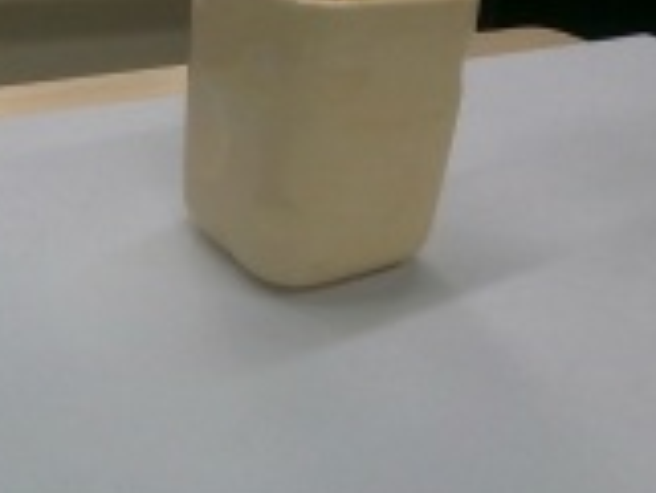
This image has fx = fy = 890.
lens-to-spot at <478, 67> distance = 603 mm
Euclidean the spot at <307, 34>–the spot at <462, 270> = 129 mm
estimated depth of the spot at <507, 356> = 313 mm
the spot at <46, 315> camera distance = 296 mm
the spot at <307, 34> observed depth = 275 mm
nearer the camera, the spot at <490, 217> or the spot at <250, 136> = the spot at <250, 136>
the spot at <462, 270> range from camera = 360 mm
